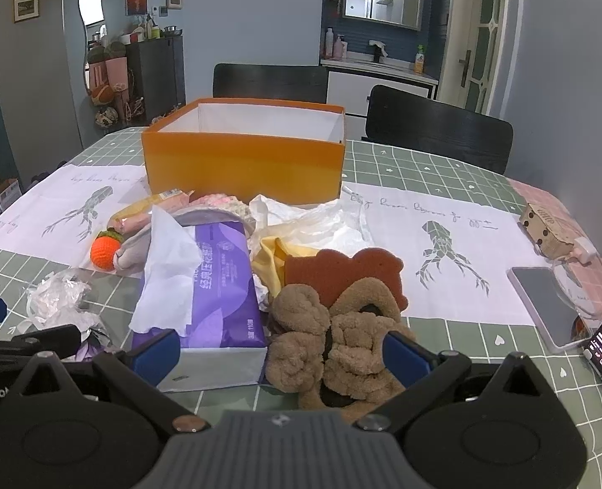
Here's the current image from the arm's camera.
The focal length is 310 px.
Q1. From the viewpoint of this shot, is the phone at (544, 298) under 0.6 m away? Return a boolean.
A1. true

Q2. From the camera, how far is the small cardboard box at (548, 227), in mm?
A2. 444 mm

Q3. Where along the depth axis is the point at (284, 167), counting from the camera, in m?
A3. 0.420 m

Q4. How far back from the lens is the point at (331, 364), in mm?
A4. 202 mm

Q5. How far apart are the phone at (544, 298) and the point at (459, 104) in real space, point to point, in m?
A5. 1.799 m

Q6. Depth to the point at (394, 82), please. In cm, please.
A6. 184.2 cm

